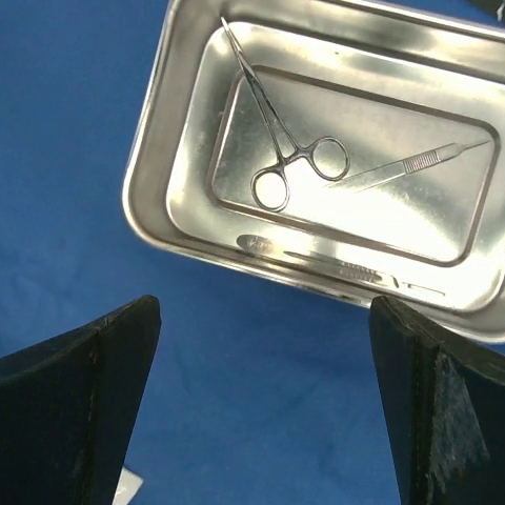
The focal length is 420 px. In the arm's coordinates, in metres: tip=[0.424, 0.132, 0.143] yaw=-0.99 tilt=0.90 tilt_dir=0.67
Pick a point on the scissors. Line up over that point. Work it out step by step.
Scissors: pixel (325, 142)
Going straight down, the gripper lands at: (283, 289)
Gap right in the image ≈ 0.023 m
Gap up in the image ≈ 0.091 m
Image right, in the arm's axes = (cos(yaw), sin(yaw)) = (cos(-0.99), sin(-0.99)) = (0.549, -0.836)
Image up, in the arm's axes = (-sin(yaw), cos(yaw)) = (0.836, 0.549)
Move = gap right × image right + gap up × image up = 0.023 × (0.549, -0.836) + 0.091 × (0.836, 0.549) = (0.089, 0.031) m
Target = tip + move = (0.424, 0.132) + (0.089, 0.031) = (0.513, 0.163) m
Distance to move = √(0.089² + 0.031²) = 0.094 m
Lined up before the move (within 0.02 m)? 0.094 ≥ 0.02, so no
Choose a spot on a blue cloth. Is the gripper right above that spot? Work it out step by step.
Blue cloth: pixel (260, 412)
Going straight down, the gripper lands at: (283, 289)
Gap right in the image ≈ -0.020 m
Gap up in the image ≈ -0.084 m
Image right, in the arm's axes = (cos(yaw), sin(yaw)) = (cos(-0.99), sin(-0.99)) = (0.549, -0.836)
Image up, in the arm's axes = (-sin(yaw), cos(yaw)) = (0.836, 0.549)
Move = gap right × image right + gap up × image up = -0.020 × (0.549, -0.836) + (-0.084) × (0.836, 0.549) = (-0.081, -0.029) m
Target = tip + move = (0.424, 0.132) + (-0.081, -0.029) = (0.343, 0.103) m
Distance to move = √((-0.081)² + (-0.029)²) = 0.086 m
Lined up (within 0.02 m)? 0.086 ≥ 0.02, so no
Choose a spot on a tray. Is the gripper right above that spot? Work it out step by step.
Tray: pixel (464, 237)
Going straight down, the gripper lands at: (283, 289)
Gap right in the image ≈ 0.110 m
Gap up in the image ≈ 0.031 m
Image right, in the arm's axes = (cos(yaw), sin(yaw)) = (cos(-0.99), sin(-0.99)) = (0.549, -0.836)
Image up, in the arm's axes = (-sin(yaw), cos(yaw)) = (0.836, 0.549)
Move = gap right × image right + gap up × image up = 0.110 × (0.549, -0.836) + 0.031 × (0.836, 0.549) = (0.086, -0.075) m
Target = tip + move = (0.424, 0.132) + (0.086, -0.075) = (0.510, 0.057) m
Distance to move = √(0.086² + (-0.075)²) = 0.114 m
Lined up (within 0.02 m)? 0.114 ≥ 0.02, so no
